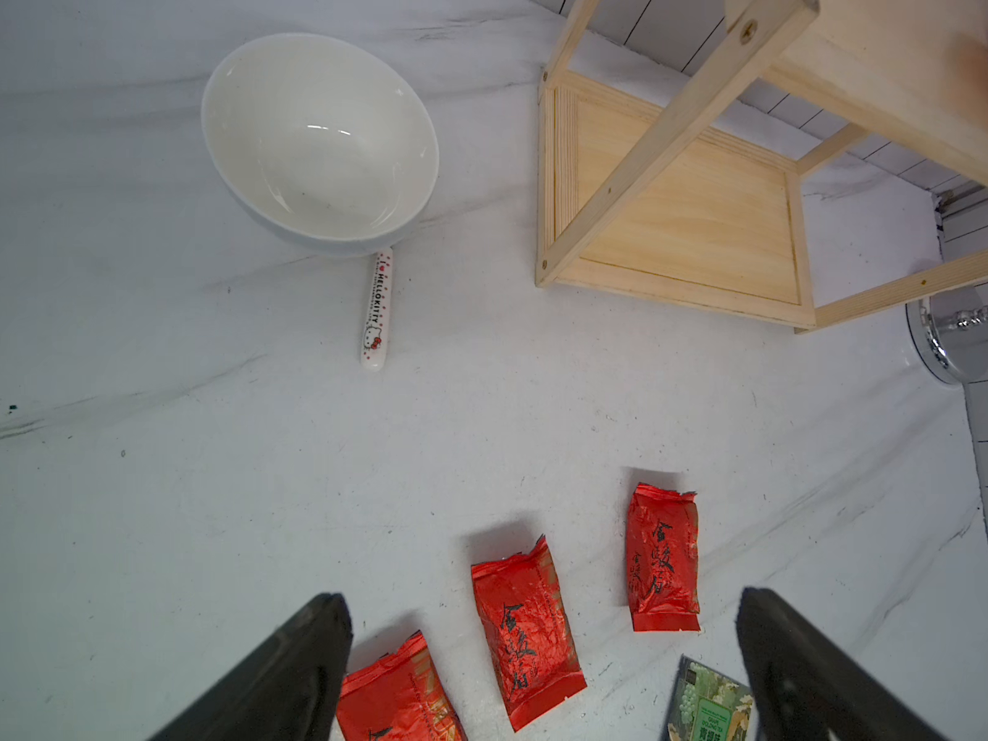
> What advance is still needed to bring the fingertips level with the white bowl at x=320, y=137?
24.9 cm
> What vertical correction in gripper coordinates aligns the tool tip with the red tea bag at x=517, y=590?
down 14.8 cm
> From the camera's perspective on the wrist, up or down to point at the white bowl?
up
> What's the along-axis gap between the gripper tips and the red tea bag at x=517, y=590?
11.5 cm
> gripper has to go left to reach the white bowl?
yes
